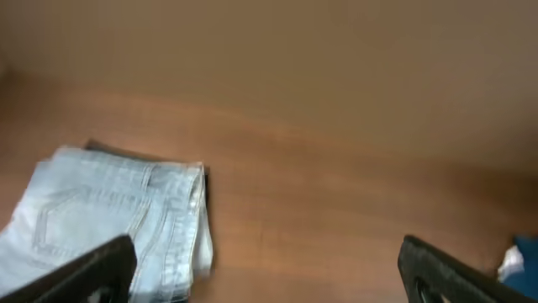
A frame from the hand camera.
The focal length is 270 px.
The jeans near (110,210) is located 42.1 cm from the end effector's fingertips.
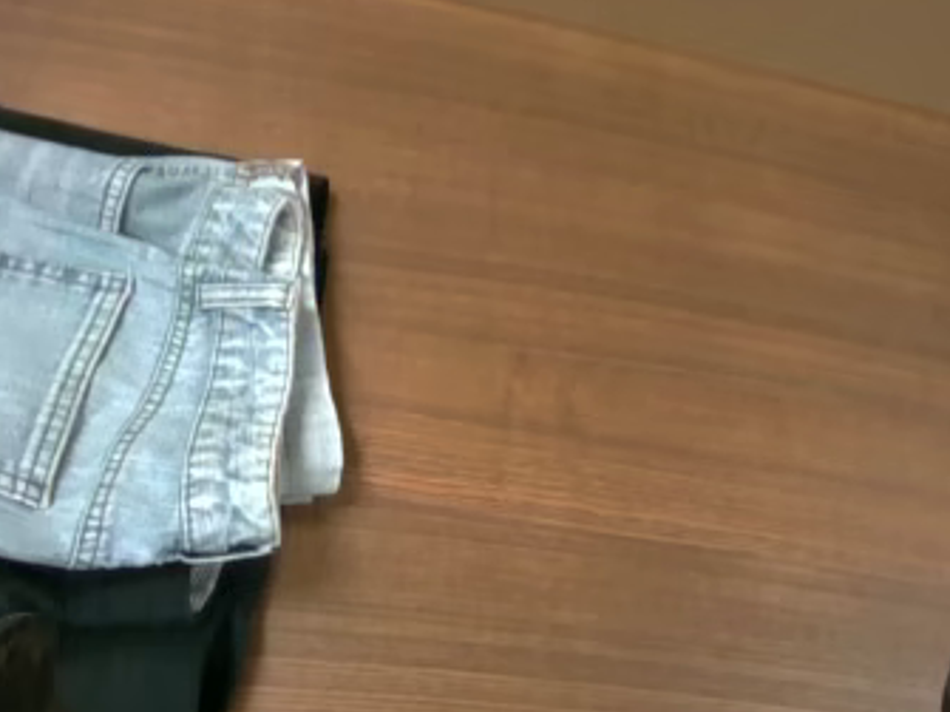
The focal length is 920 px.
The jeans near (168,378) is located 38.8 cm from the end effector's fingertips.
